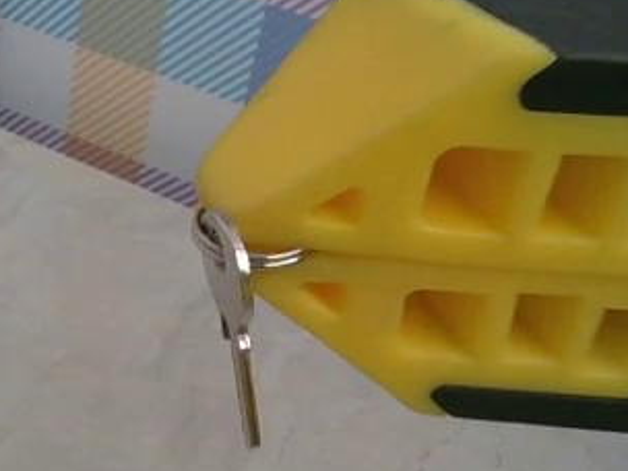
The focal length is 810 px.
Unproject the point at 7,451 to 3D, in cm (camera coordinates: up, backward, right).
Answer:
(-11.3, -40.2, -16.1)

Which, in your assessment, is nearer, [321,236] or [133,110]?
[321,236]

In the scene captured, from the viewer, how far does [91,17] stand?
0.74 meters

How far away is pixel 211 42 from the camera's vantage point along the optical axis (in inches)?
27.78

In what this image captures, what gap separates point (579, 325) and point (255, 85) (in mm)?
625

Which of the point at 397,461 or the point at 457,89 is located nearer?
the point at 457,89

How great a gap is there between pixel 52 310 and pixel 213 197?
45.2cm

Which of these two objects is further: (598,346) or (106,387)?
(106,387)

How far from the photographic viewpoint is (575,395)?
10.7 centimetres

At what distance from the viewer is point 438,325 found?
0.345ft

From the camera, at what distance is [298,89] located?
100 millimetres

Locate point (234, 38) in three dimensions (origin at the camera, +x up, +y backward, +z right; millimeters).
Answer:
(165, -698, -68)

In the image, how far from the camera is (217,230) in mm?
94

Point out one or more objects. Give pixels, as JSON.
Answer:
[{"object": "small silver key", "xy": [244, 368]}, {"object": "thin silver ring", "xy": [271, 257]}]

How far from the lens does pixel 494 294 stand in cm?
9.8

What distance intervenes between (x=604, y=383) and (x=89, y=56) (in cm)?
71.6

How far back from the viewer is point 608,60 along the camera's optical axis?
3.26 inches

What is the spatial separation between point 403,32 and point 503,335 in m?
0.04
